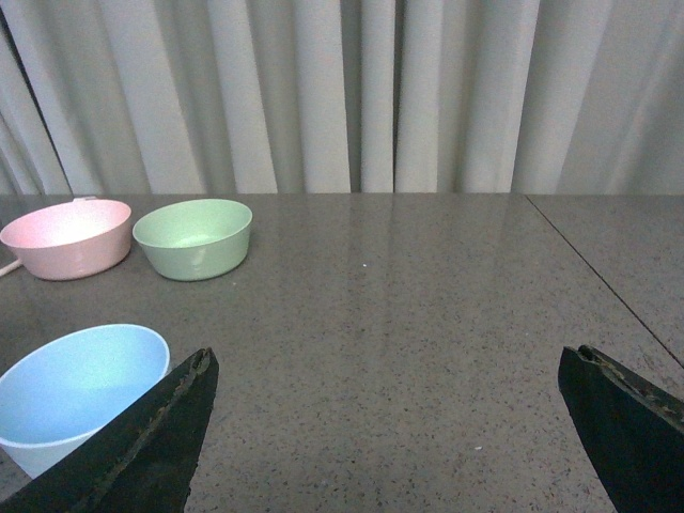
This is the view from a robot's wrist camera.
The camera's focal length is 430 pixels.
Input: Camera-wise, the surface at [77, 131] or the surface at [242, 433], which is closer?
Output: the surface at [242, 433]
Input: Between the surface at [428, 439] and the surface at [507, 53], what's closest to the camera?
Output: the surface at [428, 439]
Input: How far does the surface at [431, 218] lie from the point of view of this shot? Answer in cm.
Output: 54.6 cm
Input: How far does the surface at [668, 137] lie from the point of view of this shot? Answer in cm.
Output: 60.6 cm
Input: Distance of the surface at [420, 359] from the lens? Answer in cm.
Output: 32.3 cm
